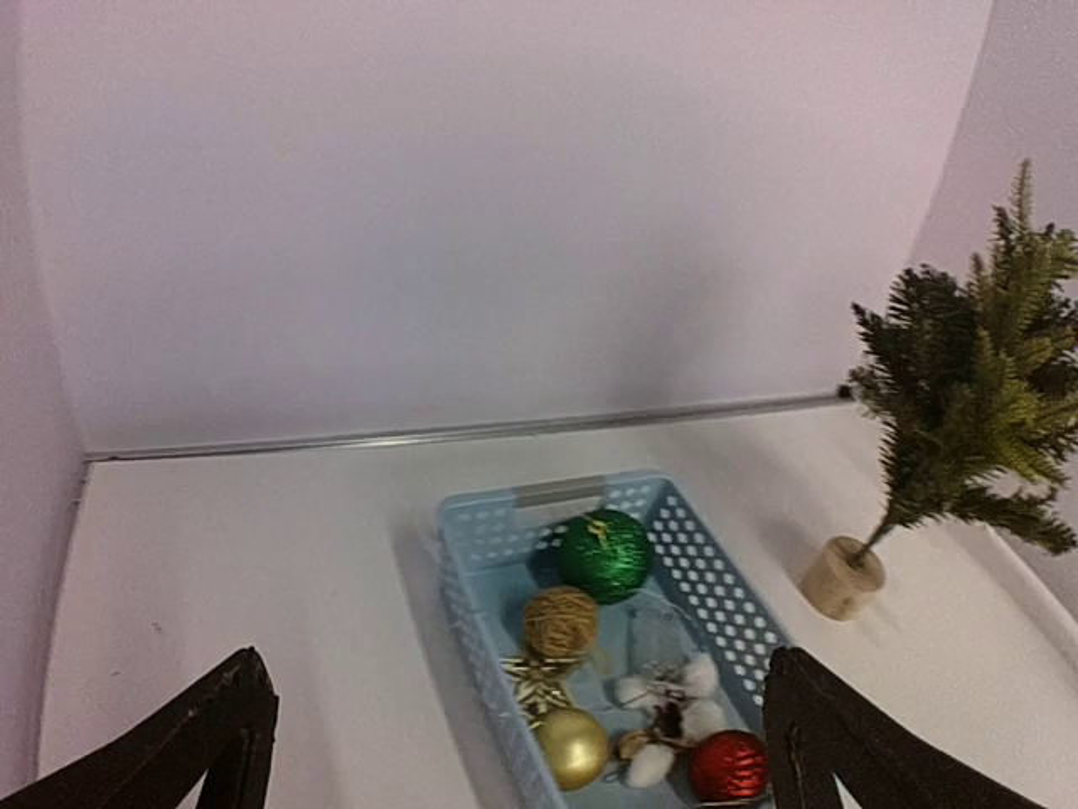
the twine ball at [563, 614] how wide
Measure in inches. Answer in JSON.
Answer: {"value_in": 2.1}
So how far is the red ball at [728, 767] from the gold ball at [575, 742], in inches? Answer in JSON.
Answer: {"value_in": 4.1}
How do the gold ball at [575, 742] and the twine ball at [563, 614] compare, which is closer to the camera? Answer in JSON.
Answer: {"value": "gold ball"}
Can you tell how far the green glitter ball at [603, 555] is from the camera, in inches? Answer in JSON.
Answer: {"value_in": 16.4}
